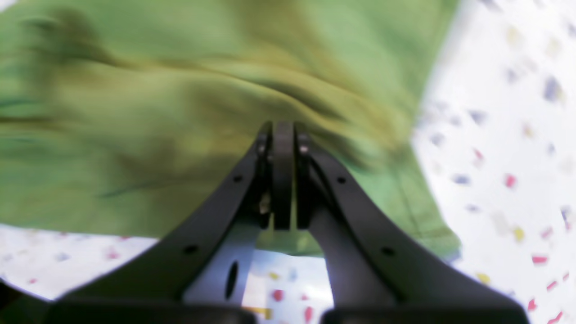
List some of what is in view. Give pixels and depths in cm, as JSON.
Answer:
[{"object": "t-shirt", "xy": [157, 112], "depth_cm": 14.2}]

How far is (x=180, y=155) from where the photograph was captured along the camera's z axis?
147 millimetres

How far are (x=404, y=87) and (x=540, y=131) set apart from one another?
0.09 meters

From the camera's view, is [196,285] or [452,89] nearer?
[196,285]

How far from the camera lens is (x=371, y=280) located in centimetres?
5.6

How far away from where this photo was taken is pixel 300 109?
0.451ft

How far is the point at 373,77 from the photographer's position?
133mm

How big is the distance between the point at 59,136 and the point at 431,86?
225 mm

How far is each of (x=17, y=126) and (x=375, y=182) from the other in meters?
0.22

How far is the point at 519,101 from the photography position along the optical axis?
13.9 cm

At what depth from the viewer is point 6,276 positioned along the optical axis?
0.20 metres

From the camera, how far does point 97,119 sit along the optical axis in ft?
0.48

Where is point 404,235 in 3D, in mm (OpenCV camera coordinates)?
(30, 19, 64)

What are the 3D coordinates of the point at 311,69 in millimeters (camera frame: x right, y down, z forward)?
(13, -51, 136)

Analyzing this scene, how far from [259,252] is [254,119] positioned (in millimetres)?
95

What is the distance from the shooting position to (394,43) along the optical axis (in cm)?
13.0

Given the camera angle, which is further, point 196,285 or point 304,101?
point 304,101
